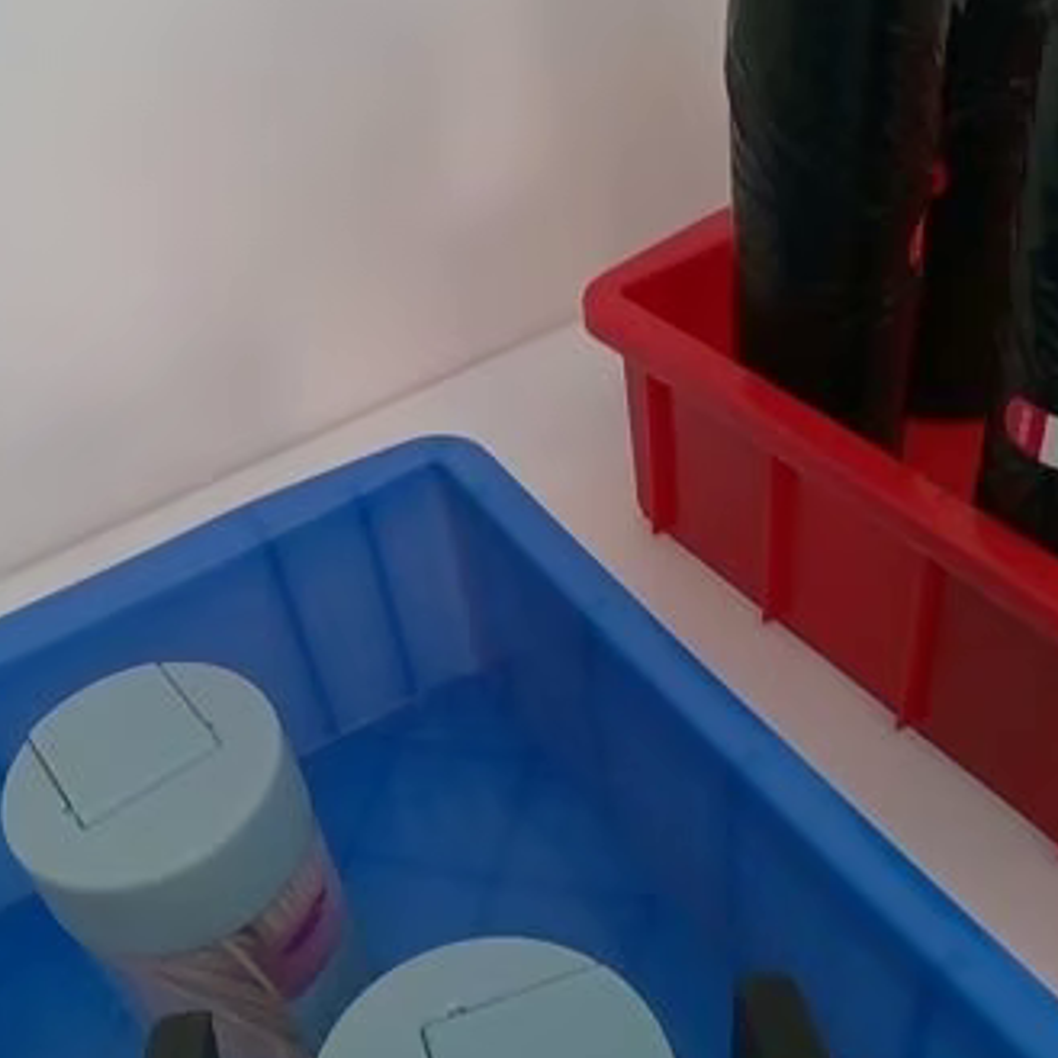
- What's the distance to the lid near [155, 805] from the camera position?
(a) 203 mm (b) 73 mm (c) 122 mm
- a
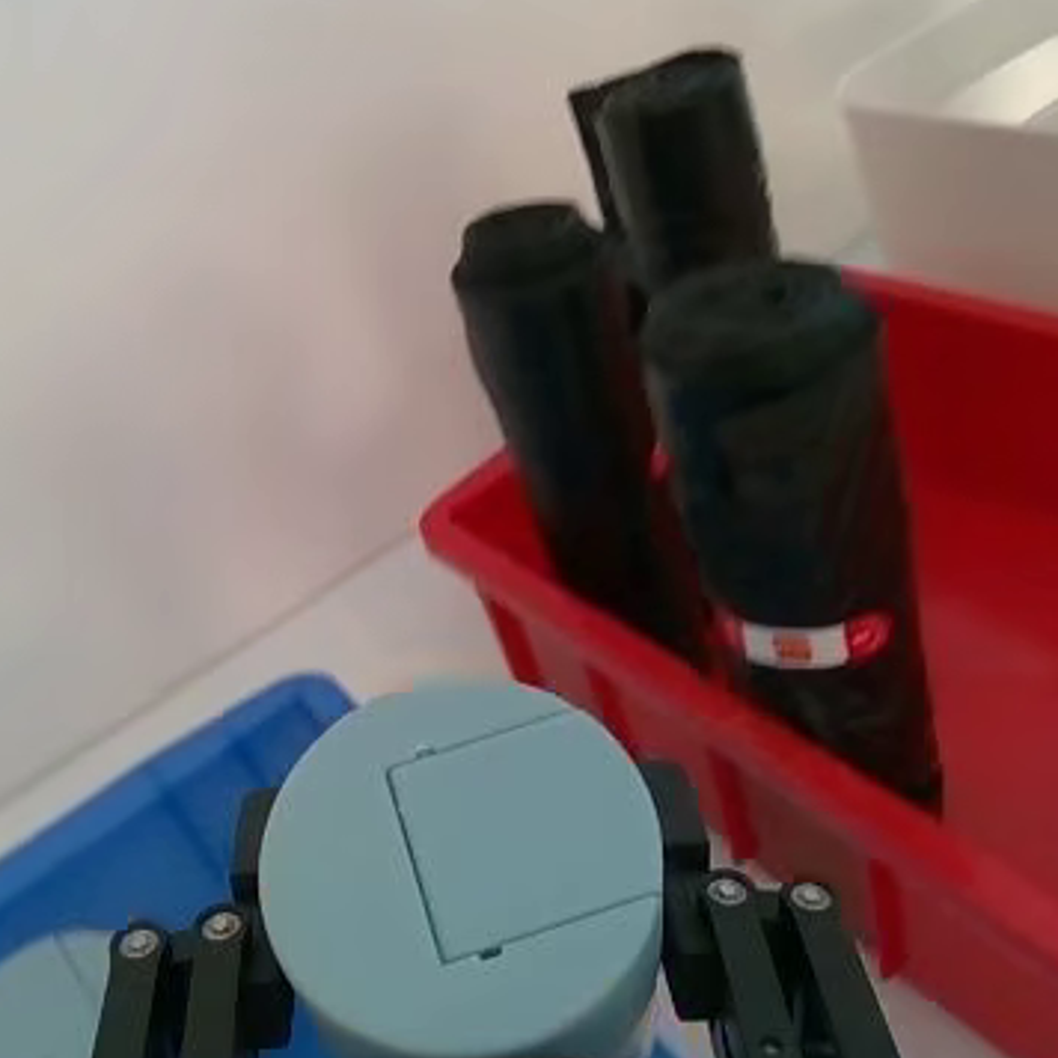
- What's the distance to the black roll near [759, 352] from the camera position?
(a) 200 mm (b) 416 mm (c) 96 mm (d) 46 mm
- a
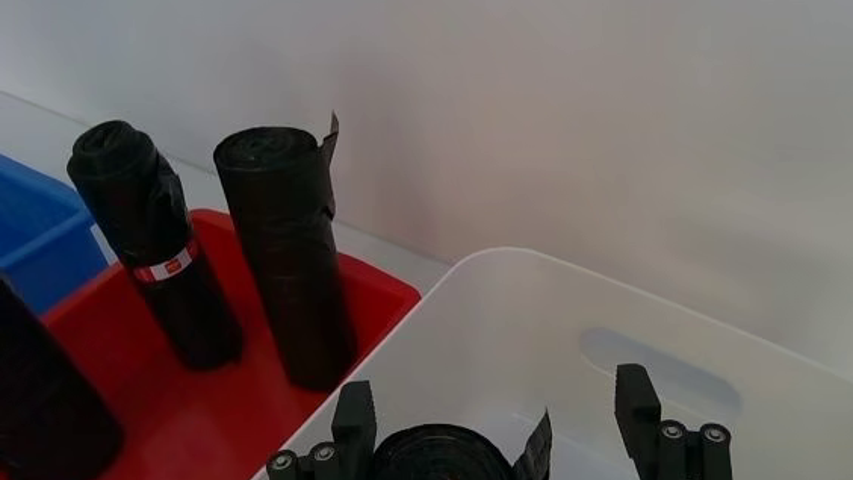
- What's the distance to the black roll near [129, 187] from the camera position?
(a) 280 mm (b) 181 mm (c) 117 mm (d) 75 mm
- a
